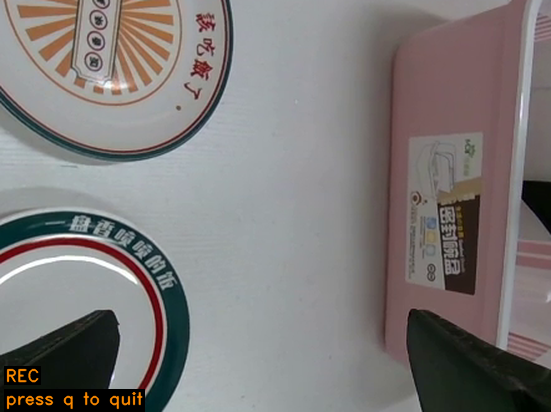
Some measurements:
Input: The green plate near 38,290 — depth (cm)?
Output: Around 29.9 cm.
